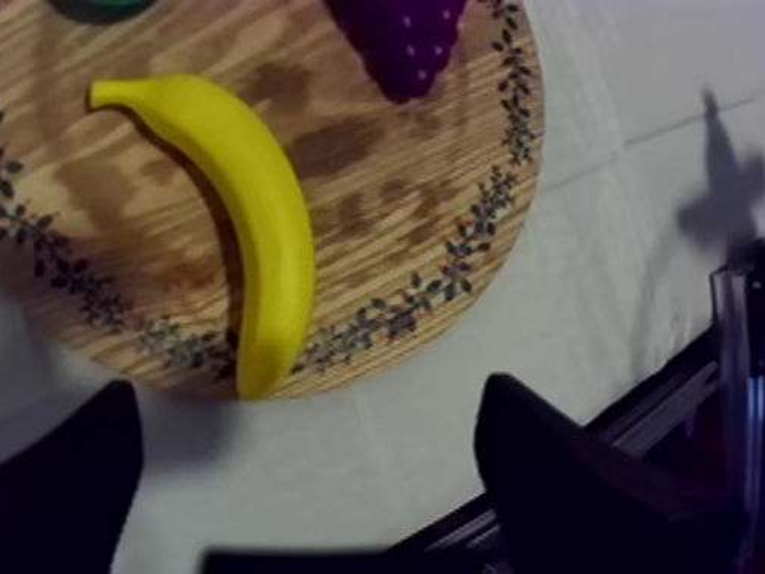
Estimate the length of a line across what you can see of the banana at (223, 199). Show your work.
Real size ~ 13.7 cm
Edge pixels: (160, 76), (300, 349)
Size in the image = sqrt((300 - 160)**2 + (349 - 76)**2) = 307 px
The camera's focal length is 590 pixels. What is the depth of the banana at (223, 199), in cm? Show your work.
Distance = focal length * real size / size in the image = 590 * 13.7 / 307 = 26.3 cm
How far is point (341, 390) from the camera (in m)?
0.303
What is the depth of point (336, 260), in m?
0.296
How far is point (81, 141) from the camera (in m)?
0.257
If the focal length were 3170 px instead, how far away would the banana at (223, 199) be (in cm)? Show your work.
Distance = focal length * real size / size in the image = 3170 * 13.7 / 307 = 141.5 cm
